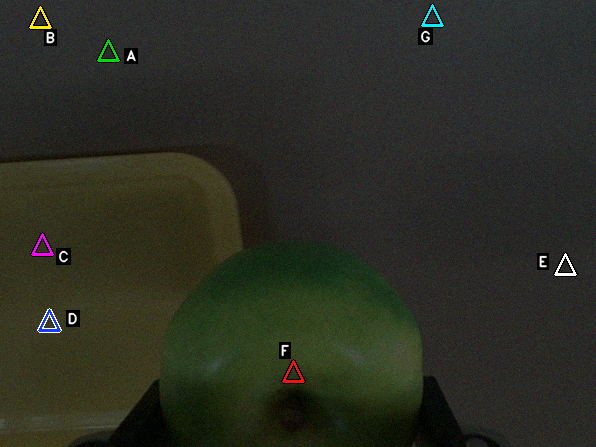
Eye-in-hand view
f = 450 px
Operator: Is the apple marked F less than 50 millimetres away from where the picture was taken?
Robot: no
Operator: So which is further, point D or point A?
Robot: point D
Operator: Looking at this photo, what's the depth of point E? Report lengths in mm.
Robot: around 321 millimetres
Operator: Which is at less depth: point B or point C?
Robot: point B
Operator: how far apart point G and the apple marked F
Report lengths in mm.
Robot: around 236 millimetres
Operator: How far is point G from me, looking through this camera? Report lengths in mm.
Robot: around 265 millimetres
